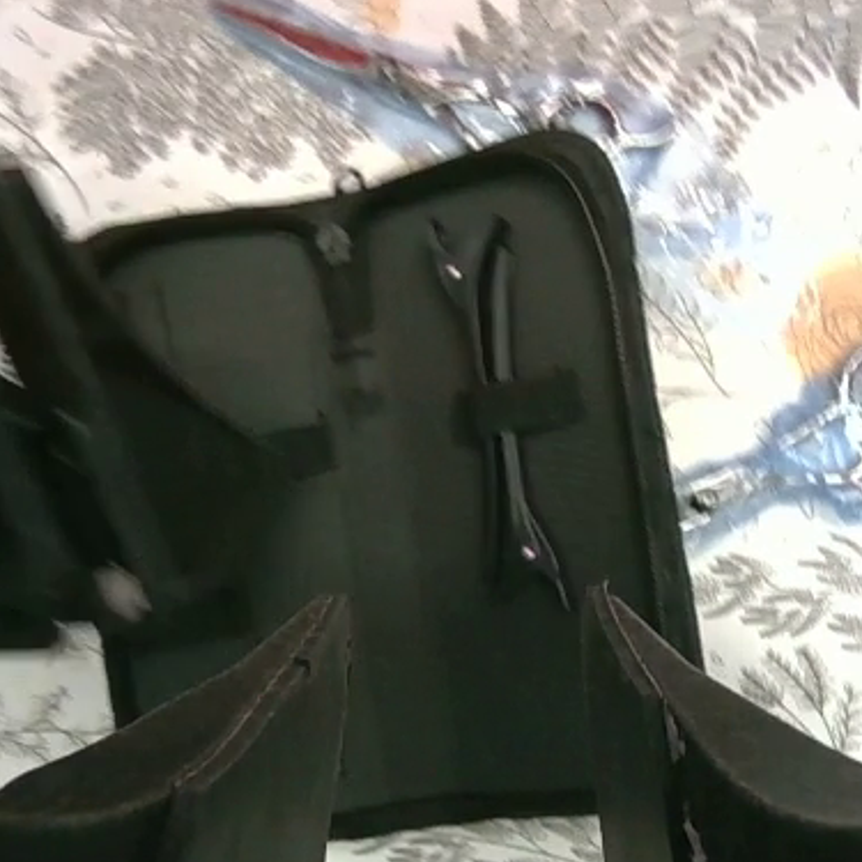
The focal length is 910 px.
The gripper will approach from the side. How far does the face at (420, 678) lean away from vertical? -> approximately 89 degrees
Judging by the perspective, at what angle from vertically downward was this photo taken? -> approximately 12 degrees
